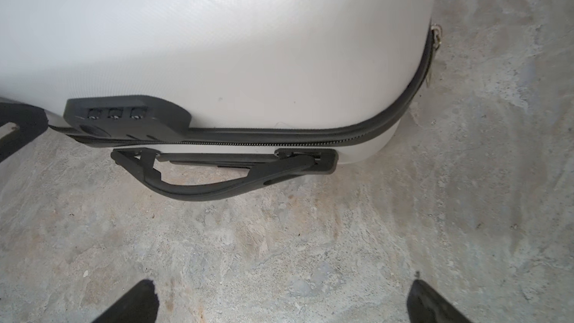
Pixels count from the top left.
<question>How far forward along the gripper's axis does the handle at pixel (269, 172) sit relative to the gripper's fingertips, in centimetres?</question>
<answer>~8.3 centimetres.</answer>
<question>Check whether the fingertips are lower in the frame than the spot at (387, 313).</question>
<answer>No.</answer>
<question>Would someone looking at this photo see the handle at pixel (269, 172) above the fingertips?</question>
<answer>Yes.</answer>
